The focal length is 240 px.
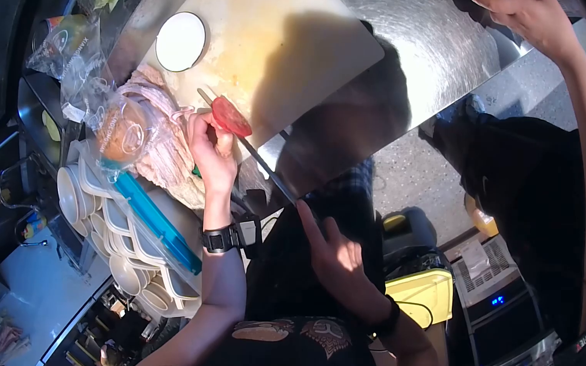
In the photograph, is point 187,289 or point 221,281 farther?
point 187,289

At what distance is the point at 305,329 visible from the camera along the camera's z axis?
0.268 meters

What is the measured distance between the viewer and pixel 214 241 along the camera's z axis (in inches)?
12.85

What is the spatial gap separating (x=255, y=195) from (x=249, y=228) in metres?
0.095

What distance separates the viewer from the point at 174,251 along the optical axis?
359mm

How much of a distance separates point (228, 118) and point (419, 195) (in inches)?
43.93

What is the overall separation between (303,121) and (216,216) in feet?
0.621

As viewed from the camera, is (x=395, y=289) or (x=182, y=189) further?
(x=395, y=289)

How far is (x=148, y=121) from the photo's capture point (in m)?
0.308

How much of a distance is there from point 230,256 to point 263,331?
0.129 meters

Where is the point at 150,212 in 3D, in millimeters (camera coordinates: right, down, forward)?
(-241, 49, 347)

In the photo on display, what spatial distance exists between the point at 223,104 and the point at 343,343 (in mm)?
365

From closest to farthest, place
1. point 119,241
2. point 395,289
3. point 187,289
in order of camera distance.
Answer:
point 119,241
point 187,289
point 395,289

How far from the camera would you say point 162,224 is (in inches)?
14.09

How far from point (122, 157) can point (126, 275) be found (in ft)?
1.106

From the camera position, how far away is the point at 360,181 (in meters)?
0.745

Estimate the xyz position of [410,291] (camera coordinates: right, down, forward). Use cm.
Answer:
(45.6, 40.4, 74.6)

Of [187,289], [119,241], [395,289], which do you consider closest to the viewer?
[119,241]

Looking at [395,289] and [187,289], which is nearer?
[187,289]

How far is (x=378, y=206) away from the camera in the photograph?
1207 mm

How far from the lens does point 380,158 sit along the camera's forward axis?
1101 millimetres

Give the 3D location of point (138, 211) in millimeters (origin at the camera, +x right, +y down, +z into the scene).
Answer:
(-259, 47, 335)

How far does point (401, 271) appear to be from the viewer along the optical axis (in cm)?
79.6
